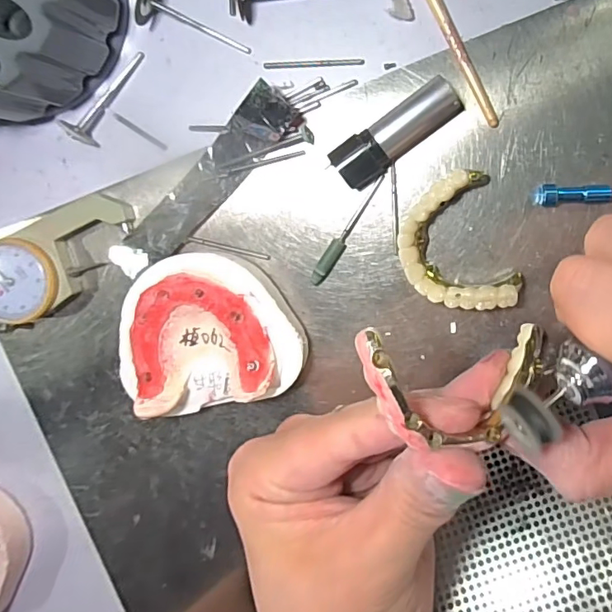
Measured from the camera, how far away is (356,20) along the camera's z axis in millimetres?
206

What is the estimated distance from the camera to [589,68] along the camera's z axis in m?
0.18

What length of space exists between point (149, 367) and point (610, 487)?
185mm

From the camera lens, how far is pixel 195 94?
9.10 inches

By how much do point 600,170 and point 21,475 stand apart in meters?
0.31

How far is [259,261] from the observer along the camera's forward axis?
237mm

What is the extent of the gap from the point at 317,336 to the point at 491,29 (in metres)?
0.16

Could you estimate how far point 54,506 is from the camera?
296 millimetres

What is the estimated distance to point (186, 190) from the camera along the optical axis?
0.796ft

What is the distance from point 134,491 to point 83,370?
6.4cm

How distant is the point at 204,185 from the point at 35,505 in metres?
0.18

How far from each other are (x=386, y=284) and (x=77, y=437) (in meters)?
0.17

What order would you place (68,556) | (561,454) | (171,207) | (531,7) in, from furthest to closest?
(68,556), (171,207), (531,7), (561,454)

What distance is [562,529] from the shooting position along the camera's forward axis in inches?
8.24

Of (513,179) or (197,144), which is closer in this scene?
(513,179)

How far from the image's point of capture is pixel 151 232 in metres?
0.25

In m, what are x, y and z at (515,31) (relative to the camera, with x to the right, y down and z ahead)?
(0.090, -0.119, 0.189)

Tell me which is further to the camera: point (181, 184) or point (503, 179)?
point (181, 184)

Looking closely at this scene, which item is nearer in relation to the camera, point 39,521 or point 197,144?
point 197,144

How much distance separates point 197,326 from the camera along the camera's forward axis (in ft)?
0.79

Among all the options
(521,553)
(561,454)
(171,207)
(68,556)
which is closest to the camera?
(561,454)

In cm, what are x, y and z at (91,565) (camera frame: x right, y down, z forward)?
(-9.8, 12.3, 29.9)

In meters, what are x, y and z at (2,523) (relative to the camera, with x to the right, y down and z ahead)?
(-0.132, 0.095, 0.287)
